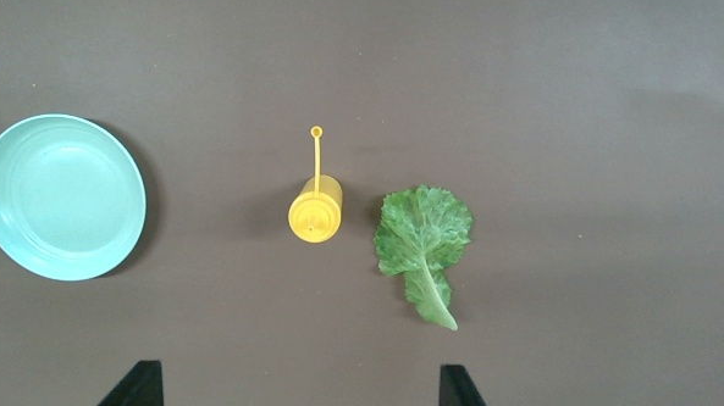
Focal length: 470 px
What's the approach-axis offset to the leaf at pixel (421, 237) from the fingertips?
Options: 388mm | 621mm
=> 388mm
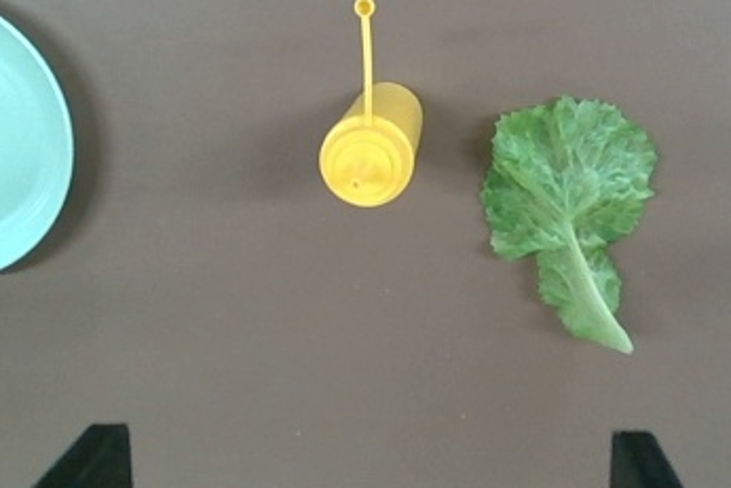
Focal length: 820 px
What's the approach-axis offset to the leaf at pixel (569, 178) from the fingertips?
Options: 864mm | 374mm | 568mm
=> 374mm
